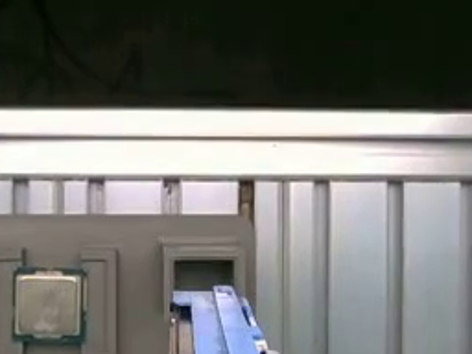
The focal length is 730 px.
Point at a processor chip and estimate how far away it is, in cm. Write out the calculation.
Location: (48, 295)
Endpoints: (48, 342), (50, 270)
Apparent span = √((50 - 48)² + (342 - 270)²) = 72 px
True span ≈ 3.6 cm
Depth = focal length × true span / apparent span = 730 × 3.6 / 72 = 36.5 cm
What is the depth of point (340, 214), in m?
0.392
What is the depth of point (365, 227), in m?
0.393
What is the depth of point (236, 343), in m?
0.177
